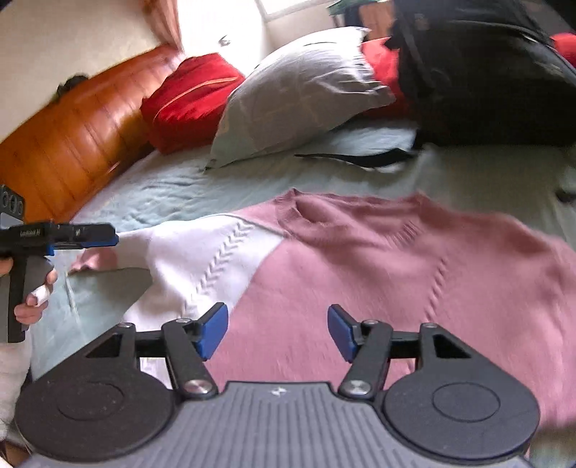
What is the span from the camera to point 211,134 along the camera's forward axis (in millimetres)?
783

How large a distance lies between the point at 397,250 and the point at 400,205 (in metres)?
0.069

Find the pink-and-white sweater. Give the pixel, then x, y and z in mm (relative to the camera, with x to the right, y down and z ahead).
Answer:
(360,259), at (77, 12, 246)

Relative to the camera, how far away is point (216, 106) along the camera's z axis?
2.525 ft

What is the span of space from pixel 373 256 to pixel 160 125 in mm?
960

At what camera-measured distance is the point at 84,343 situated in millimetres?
300

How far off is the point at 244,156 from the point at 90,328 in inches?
18.19

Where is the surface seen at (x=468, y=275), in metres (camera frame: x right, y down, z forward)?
(0.157, 0.023, 0.182)

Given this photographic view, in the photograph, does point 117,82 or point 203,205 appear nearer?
point 203,205

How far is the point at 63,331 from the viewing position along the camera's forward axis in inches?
13.41

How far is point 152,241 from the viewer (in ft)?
1.087

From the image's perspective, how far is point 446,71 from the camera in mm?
234

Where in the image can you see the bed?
(151, 191)

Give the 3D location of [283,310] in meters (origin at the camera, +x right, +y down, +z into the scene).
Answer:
(0.004, 0.056, 0.232)

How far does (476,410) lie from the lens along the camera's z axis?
3.8 cm

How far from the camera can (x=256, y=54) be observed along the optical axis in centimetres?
186.4

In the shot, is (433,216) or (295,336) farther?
(433,216)

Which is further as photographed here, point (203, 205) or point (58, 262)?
point (58, 262)

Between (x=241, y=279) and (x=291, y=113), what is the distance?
36.3 centimetres
